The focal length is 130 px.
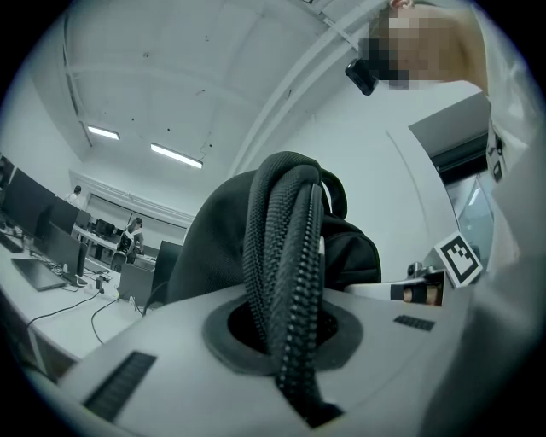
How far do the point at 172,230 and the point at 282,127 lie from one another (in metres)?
3.55

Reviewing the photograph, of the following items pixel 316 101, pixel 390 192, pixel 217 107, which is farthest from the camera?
pixel 217 107

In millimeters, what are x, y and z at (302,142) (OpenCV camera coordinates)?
(297, -796, 1231)

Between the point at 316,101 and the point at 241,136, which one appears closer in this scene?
the point at 316,101

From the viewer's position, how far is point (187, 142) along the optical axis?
7.291ft

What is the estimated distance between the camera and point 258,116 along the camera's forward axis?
4.321 feet

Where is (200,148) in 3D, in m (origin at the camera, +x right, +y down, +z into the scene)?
(-1.612, -1.507, 2.413)

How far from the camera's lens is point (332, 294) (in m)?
0.09

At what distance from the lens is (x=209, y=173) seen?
2974mm

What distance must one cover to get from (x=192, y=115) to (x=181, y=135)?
0.60 meters

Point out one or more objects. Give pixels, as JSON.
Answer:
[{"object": "backpack", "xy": [213, 239]}]

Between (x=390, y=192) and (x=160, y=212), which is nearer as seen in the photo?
(x=390, y=192)

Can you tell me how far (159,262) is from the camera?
551mm

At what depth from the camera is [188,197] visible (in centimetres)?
279.7

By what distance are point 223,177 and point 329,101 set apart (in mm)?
2880

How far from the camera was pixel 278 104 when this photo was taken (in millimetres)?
1225

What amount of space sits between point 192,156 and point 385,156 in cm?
343.4

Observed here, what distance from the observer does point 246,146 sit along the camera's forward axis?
5.755 feet
